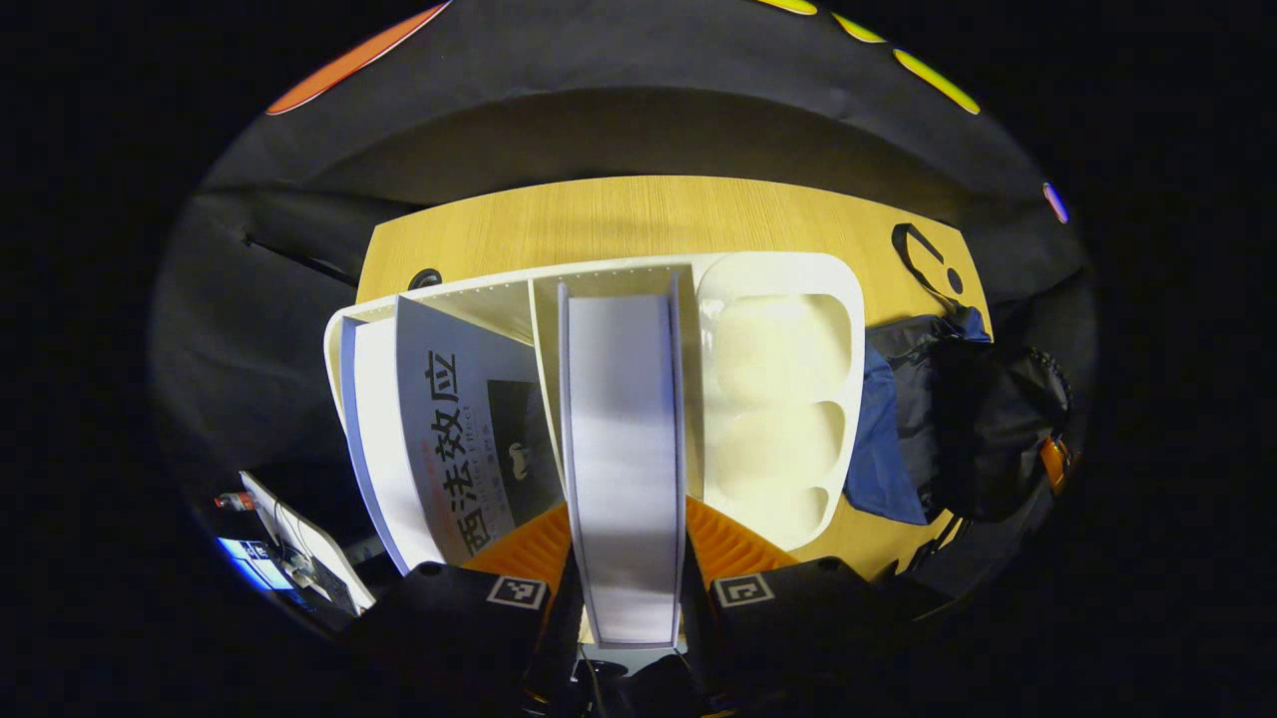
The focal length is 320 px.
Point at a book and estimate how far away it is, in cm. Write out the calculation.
Position in the image: (621, 429)
Endpoints: (563, 469), (684, 463)
Apparent size = sqrt((684 - 563)^2 + (469 - 463)^2) = 121 px
True size ≈ 4.1 cm
Distance = focal length * true size / apparent size = 320 * 4.1 / 121 = 10.8 cm
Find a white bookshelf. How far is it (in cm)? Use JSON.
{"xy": [778, 299], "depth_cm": 15.4}
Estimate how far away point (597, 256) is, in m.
0.329
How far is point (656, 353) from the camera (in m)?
0.105
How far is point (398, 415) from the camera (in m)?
0.085
